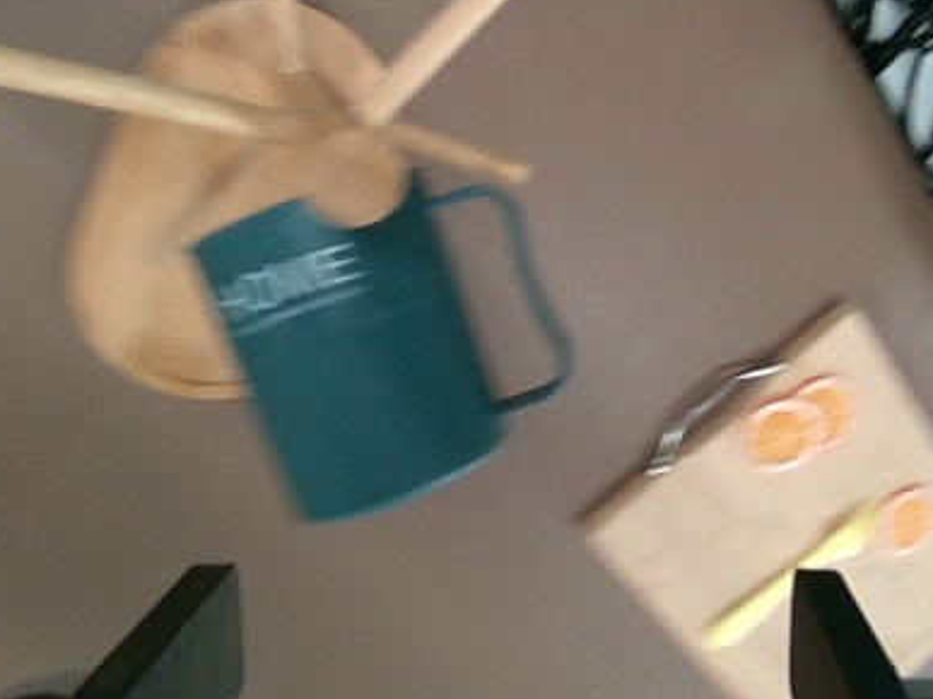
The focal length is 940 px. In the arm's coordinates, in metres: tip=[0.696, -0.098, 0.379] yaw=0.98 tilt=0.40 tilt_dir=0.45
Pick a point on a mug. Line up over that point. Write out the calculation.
Mug: pixel (362, 369)
Going straight down, the gripper lands at: (390, 367)
Gap right in the image ≈ -0.008 m
Gap up in the image ≈ -0.001 m
Image right, in the arm's axes = (cos(yaw), sin(yaw)) = (cos(0.98), sin(0.98)) = (0.557, 0.830)
Image up, in the arm's axes = (-sin(yaw), cos(yaw)) = (-0.830, 0.557)
Move = gap right × image right + gap up × image up = -0.008 × (0.557, 0.830) + (-0.001) × (-0.830, 0.557) = (-0.004, -0.007) m
New position = tip + move = (0.696, -0.098) + (-0.004, -0.007) = (0.692, -0.105) m
Distance to move = √((-0.004)² + (-0.007)²) = 0.008 m
Lined up before the move (within 0.02 m)? 0.008 < 0.02, so yes
